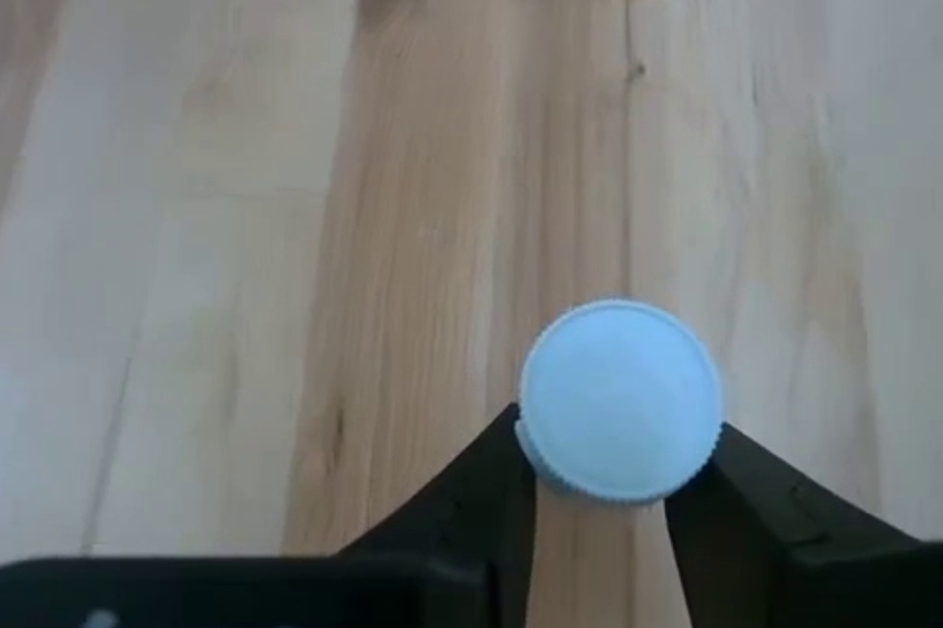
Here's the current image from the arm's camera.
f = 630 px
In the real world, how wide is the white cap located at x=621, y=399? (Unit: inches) 1.0
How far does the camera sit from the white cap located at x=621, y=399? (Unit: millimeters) 78
